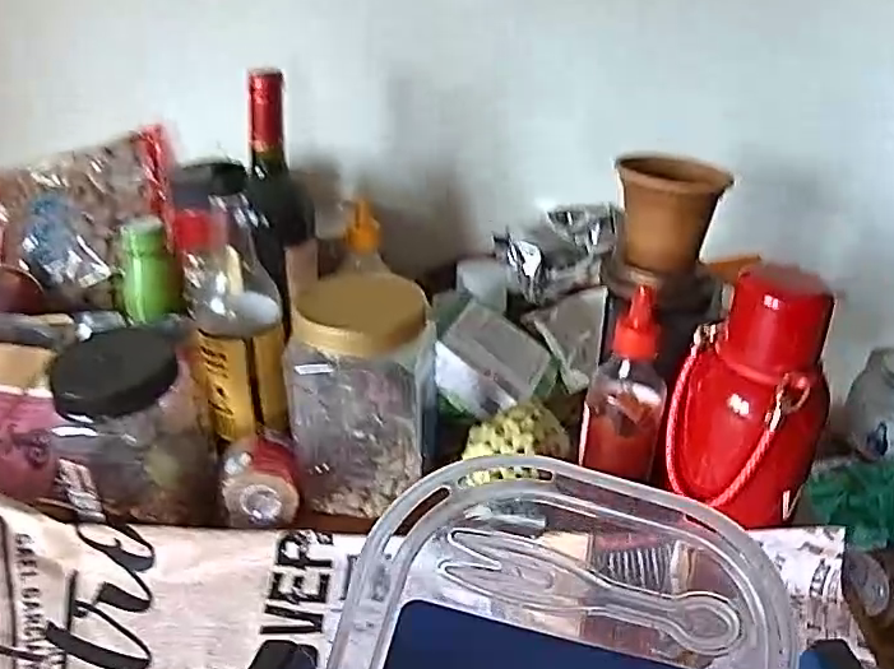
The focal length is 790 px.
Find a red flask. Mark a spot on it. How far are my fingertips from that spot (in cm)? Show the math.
Where the fingertips would meet: at (553, 658), depth ~ 13.1 cm
Red flask: at (751, 409), depth ~ 48.5 cm
Forward = object depth - fingertip depth = 48.5 - 13.1 = 35.4 cm
Right of the fingertips ~ 12.4 cm
Down from the fingertips ~ -6.2 cm
Straight-line distance = sqrt(forward**2 + right**2 + down**2) = sqrt(35.4**2 + 12.4**2 + (-6.2)**2) = 38.0 cm
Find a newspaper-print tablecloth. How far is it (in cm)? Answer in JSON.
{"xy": [68, 653], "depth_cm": 42.3}
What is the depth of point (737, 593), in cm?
12.2
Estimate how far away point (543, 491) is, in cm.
12.4
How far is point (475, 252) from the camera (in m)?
0.774
